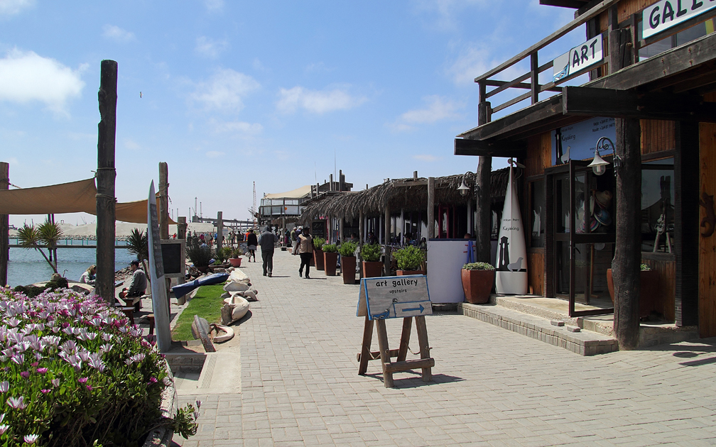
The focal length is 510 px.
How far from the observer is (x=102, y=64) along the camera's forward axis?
640 centimetres

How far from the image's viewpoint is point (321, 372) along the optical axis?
540 centimetres

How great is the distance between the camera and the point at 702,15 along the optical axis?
5.10 metres

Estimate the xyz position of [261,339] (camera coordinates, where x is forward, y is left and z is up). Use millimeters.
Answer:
(7055, 1343, -1620)

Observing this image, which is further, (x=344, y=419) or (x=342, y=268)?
(x=342, y=268)

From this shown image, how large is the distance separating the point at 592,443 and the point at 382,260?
11.3m

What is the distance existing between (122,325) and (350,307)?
6.58 metres

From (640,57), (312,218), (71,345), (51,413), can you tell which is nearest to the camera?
(51,413)

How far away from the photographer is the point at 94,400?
2.39m

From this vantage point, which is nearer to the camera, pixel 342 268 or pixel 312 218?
pixel 342 268

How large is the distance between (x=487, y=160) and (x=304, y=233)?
802 cm

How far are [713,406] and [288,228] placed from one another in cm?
4229

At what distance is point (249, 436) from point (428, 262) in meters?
6.11

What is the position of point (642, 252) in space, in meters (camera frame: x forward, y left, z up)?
(6.89, -3.88, -0.40)

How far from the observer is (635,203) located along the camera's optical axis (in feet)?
19.5

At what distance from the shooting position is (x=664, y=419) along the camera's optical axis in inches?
157

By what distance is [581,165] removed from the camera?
23.0ft

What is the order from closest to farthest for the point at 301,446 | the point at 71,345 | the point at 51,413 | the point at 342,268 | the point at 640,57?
the point at 51,413 < the point at 71,345 < the point at 301,446 < the point at 640,57 < the point at 342,268

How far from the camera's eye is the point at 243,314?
8656 millimetres

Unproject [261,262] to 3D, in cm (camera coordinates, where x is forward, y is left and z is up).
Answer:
(2411, 462, -185)

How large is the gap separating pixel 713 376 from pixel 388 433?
11.5ft

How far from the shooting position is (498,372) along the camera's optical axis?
5.38 meters

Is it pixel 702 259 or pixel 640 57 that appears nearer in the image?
pixel 702 259
